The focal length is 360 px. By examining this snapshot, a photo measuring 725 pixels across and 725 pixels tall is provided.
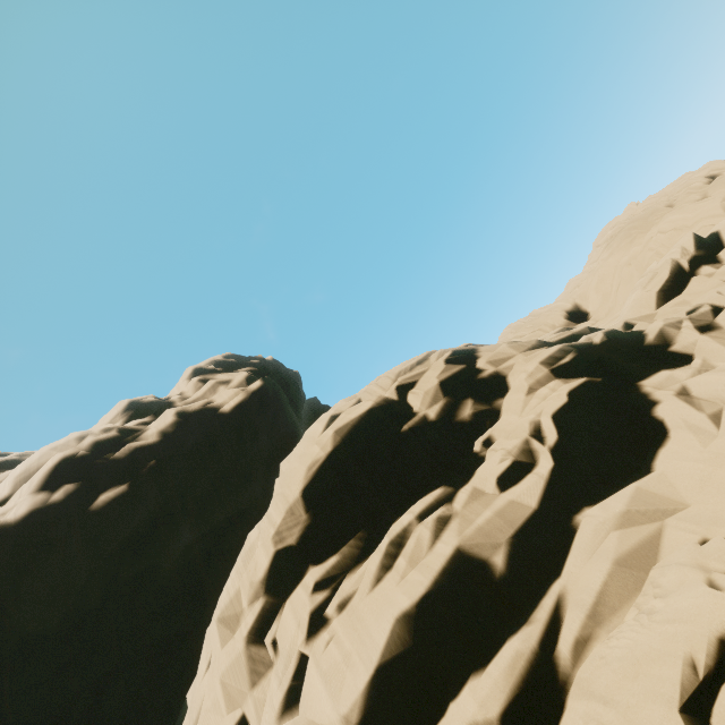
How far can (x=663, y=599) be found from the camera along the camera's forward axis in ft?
22.1

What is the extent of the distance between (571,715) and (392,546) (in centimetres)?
484

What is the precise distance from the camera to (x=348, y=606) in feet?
31.0

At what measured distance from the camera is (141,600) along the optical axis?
20906 millimetres

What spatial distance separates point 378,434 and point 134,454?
21.3 meters

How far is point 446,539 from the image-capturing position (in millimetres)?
9734

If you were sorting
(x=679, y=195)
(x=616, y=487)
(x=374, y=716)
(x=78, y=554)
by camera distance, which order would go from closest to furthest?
(x=374, y=716) → (x=616, y=487) → (x=78, y=554) → (x=679, y=195)

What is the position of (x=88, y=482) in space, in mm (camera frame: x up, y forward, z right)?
(-7938, 24078, -18171)

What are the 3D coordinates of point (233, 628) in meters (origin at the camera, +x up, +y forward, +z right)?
(-8.11, 11.06, -3.92)

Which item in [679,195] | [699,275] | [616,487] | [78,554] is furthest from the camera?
[679,195]

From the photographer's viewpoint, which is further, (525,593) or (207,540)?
(207,540)

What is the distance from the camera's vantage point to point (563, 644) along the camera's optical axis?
7180 millimetres

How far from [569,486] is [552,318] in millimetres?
23811

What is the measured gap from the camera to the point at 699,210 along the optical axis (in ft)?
71.8

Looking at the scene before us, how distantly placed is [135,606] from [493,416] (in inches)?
886

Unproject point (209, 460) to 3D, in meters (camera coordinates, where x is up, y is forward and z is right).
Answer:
(-7.21, 26.67, -11.29)

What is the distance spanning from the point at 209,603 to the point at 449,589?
782 inches

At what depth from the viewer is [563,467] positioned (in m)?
10.7

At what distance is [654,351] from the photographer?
13.6m

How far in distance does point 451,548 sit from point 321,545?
4.06 m

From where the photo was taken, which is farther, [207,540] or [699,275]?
[207,540]

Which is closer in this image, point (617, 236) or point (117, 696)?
point (117, 696)

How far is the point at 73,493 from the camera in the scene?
23438 millimetres
